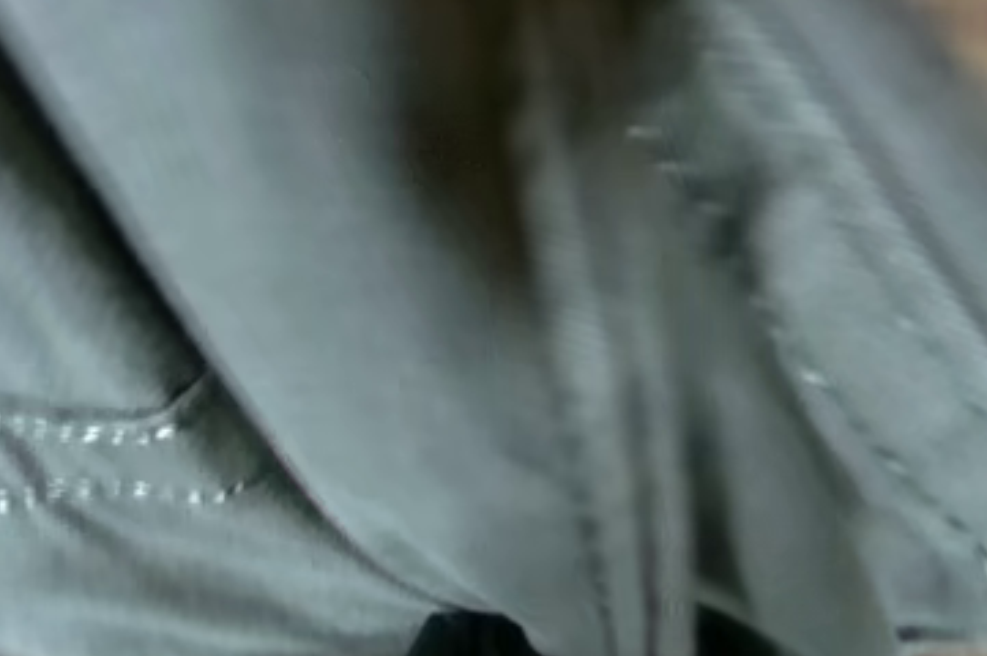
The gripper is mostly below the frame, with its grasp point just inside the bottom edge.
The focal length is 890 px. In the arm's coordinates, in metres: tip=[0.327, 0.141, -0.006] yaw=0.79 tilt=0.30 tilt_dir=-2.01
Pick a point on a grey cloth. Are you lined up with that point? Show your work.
Grey cloth: at (99, 414)
Going straight down, the gripper lands at: (491, 614)
Error right in the picture: about -0.049 m
Error up in the picture: about 0.016 m
Picture right, in the arm's axes = (cos(yaw), sin(yaw)) = (cos(0.79), sin(0.79)) = (0.704, 0.710)
Picture up, in the arm's axes = (-sin(yaw), cos(yaw)) = (-0.710, 0.704)
Move = error right * picture right + error up * picture up = -0.049 * (0.704, 0.710) + 0.016 * (-0.710, 0.704) = (-0.046, -0.024) m
New position = tip + move = (0.327, 0.141) + (-0.046, -0.024) = (0.281, 0.117) m
Distance to move = sqrt((-0.046)^2 + (-0.024)^2) = 0.052 m
Lined up (within 0.02 m)? 0.052 >= 0.02, so no
